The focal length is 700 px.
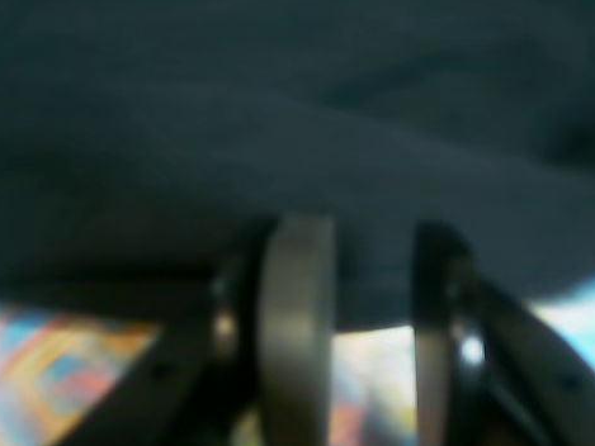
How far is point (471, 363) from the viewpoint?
3.29 inches

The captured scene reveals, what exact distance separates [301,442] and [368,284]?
3.45 inches

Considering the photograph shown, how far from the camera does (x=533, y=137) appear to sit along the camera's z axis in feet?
0.58

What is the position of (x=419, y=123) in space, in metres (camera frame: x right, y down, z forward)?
(0.032, -0.025, 0.180)

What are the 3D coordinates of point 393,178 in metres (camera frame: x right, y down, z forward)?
(0.025, -0.011, 0.178)

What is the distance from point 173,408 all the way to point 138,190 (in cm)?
11.5

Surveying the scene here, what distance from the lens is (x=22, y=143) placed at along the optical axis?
0.618ft

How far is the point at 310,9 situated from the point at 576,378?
0.442 feet

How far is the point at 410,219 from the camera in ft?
0.58

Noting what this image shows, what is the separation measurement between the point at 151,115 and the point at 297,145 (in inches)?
1.50

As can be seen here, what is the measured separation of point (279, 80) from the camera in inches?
7.34

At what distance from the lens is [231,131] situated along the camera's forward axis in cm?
18.5

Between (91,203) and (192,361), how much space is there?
110 millimetres

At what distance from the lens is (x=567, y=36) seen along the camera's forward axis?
178 millimetres

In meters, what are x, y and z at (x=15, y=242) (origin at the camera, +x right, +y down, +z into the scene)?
(-0.072, 0.006, 0.186)

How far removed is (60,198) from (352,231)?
75mm

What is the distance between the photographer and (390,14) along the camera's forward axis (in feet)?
0.61

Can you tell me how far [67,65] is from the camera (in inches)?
7.51
